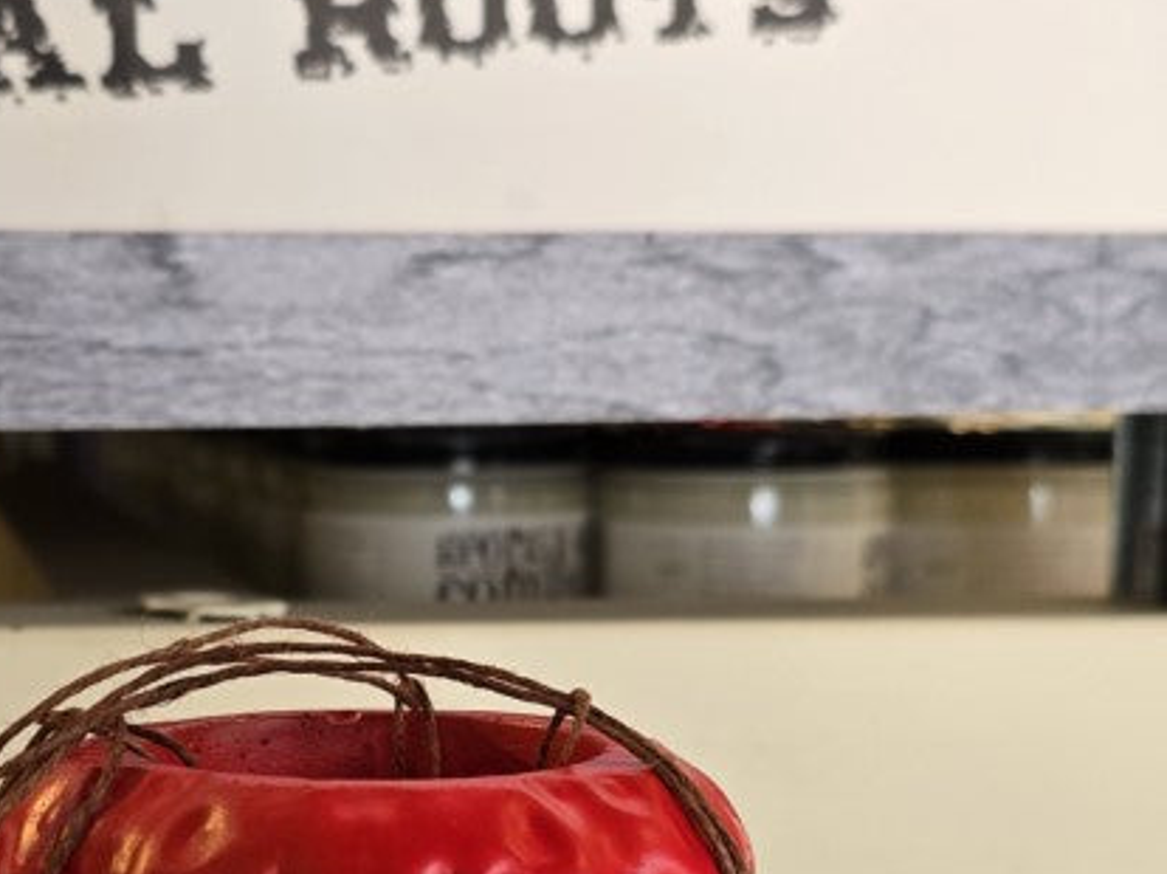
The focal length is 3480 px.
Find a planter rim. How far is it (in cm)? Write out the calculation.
Location: (367, 720)
Edges: (80, 748), (649, 771)
Apparent span = √((649 - 80)² + (771 - 748)²) = 569 px
Physical span ≈ 8.4 cm
Distance from the camera = focal length · physical span / apparent span = 3480 · 8.4 / 569 = 51.4 cm
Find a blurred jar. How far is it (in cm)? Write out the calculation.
Location: (745, 514)
Edges: (601, 517), (892, 511)
Apparent span = √((892 - 601)² + (517 - 511)²) = 291 px
Physical span ≈ 7.1 cm
Distance from the camera = focal length · physical span / apparent span = 3480 · 7.1 / 291 = 84.9 cm
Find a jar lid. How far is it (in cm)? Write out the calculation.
Location: (443, 446)
Edges: (297, 446), (584, 446)
Apparent span = 584 - 297 = 287 px
Physical span ≈ 7.0 cm
Distance from the camera = focal length · physical span / apparent span = 3480 · 7.0 / 287 = 84.9 cm
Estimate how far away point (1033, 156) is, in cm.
83.4
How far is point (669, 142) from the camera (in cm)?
81.8
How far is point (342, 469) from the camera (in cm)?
85.4
